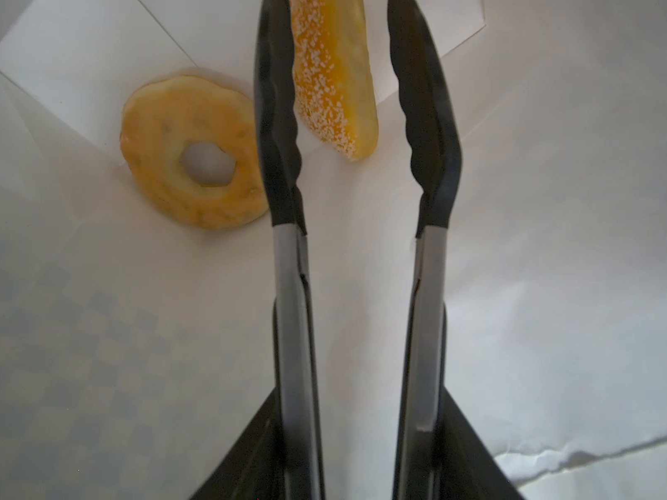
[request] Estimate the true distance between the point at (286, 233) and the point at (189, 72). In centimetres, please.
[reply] 19.9
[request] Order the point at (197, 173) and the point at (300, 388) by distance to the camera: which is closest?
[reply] point at (300, 388)
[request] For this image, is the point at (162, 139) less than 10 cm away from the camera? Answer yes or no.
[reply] no
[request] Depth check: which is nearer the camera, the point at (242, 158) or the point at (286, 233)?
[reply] point at (286, 233)
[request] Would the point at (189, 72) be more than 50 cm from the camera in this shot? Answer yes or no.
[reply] no
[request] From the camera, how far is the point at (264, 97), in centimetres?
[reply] 8.1
